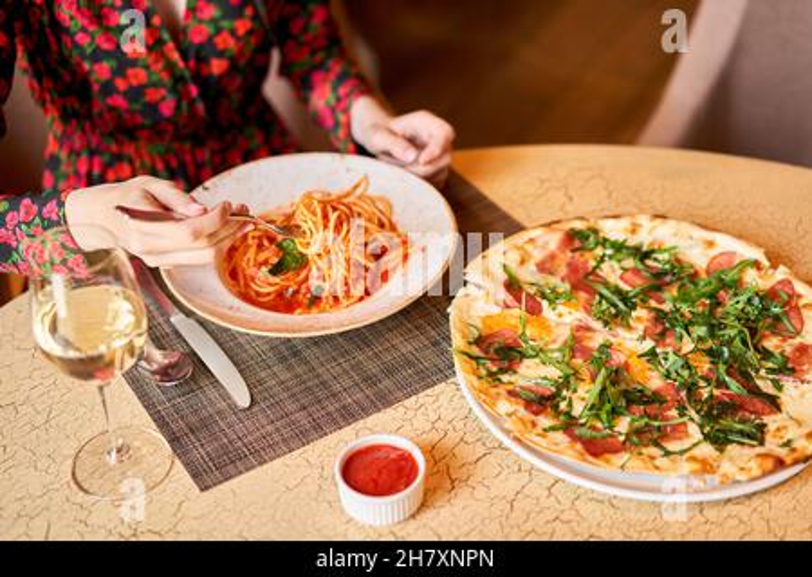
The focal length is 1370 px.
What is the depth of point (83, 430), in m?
1.166
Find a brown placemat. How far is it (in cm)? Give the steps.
Pixel: (305, 377)
Edges: (172, 446), (518, 226)
Span in pixels = sqrt((518 - 172)**2 + (446 - 226)**2) = 410 px
Actual span ~ 35.8 cm
Distance = focal length * actual span / span in pixels = 1370 * 35.8 / 410 = 119.6 cm
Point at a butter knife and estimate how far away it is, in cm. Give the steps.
Pixel: (197, 339)
Edges: (132, 260), (249, 404)
Span in pixels = sqrt((249 - 132)**2 + (404 - 260)**2) = 186 px
Actual span ~ 16.5 cm
Distance = focal length * actual span / span in pixels = 1370 * 16.5 / 186 = 121.5 cm
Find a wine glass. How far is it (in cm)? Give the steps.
Pixel: (94, 350)
Edges: (62, 228), (130, 494)
Span in pixels = sqrt((130 - 62)**2 + (494 - 228)**2) = 275 px
Actual span ~ 21.1 cm
Distance = focal length * actual span / span in pixels = 1370 * 21.1 / 275 = 105.1 cm
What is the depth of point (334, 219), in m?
1.305
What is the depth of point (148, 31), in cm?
145.5
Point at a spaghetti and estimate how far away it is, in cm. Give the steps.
Pixel: (318, 253)
Edges: (228, 283), (396, 228)
Span in pixels = sqrt((396 - 228)**2 + (283 - 228)**2) = 177 px
Actual span ~ 16.7 cm
Distance = focal length * actual span / span in pixels = 1370 * 16.7 / 177 = 129.3 cm
